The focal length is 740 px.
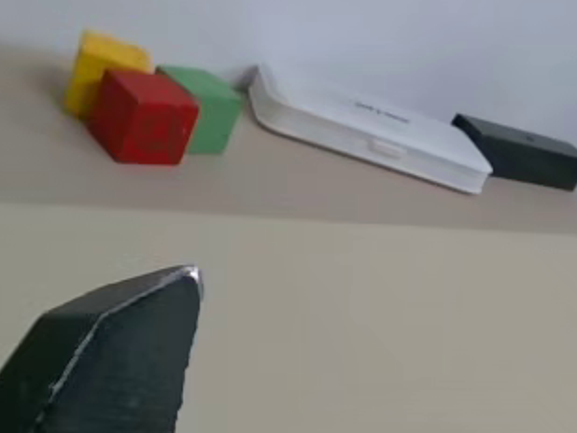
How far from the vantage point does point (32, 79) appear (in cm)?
47.2

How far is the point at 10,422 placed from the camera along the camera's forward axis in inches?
2.62

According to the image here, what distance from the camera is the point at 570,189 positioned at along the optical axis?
74.7 centimetres

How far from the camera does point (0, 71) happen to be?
466mm

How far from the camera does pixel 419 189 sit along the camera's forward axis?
57.0cm

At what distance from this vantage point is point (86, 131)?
1.423ft

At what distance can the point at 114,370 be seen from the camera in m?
0.08

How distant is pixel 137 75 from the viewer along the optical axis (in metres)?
0.42

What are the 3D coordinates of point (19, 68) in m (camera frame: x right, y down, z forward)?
(-0.162, -0.091, 0.480)

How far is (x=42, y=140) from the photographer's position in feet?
1.33
